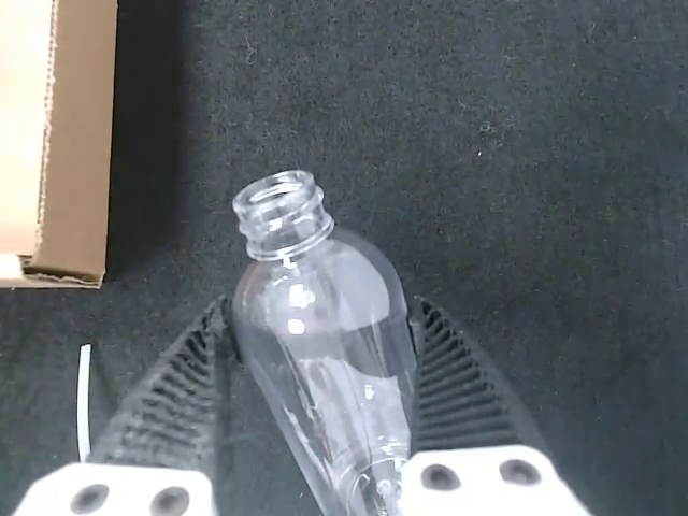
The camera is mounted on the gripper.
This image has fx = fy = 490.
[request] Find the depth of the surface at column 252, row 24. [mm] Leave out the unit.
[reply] 198
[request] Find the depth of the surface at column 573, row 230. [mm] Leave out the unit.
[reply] 188
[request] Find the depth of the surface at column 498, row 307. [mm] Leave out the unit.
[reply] 185
